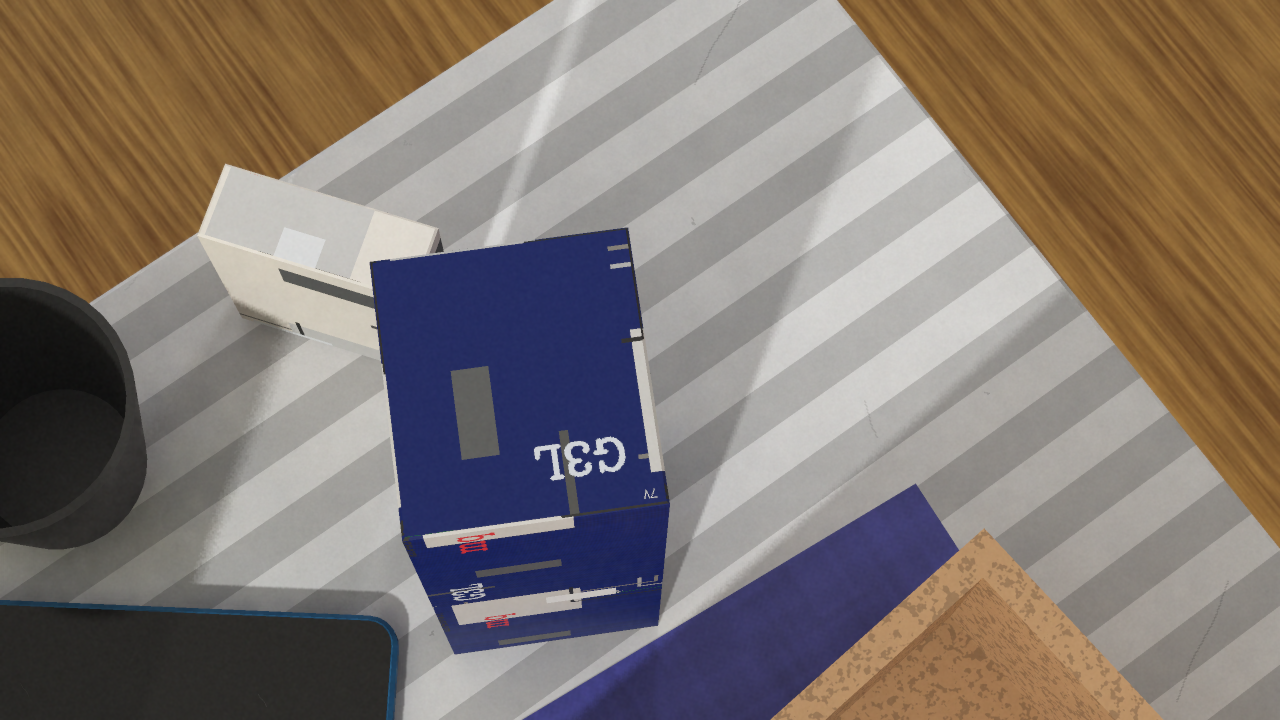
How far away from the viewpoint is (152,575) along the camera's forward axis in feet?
2.538

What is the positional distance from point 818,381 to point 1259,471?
919 millimetres

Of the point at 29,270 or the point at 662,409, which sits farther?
the point at 29,270

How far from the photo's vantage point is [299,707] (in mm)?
753

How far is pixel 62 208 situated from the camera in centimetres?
167.5

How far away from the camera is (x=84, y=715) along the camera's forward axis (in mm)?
752

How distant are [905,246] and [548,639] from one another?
188mm

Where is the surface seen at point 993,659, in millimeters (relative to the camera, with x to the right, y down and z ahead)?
(118, 100, 761)

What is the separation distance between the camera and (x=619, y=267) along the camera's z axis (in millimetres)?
602

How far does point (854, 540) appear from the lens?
2.554 feet

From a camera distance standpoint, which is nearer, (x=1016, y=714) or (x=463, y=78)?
(x=1016, y=714)

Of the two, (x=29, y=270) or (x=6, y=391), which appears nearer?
(x=6, y=391)

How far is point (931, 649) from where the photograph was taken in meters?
0.765

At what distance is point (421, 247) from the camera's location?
71.2 cm

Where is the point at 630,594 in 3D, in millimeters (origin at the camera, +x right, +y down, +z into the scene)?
(-3, 72, 704)

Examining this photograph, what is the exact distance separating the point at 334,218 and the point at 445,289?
0.126 m

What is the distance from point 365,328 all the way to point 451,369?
0.170 m
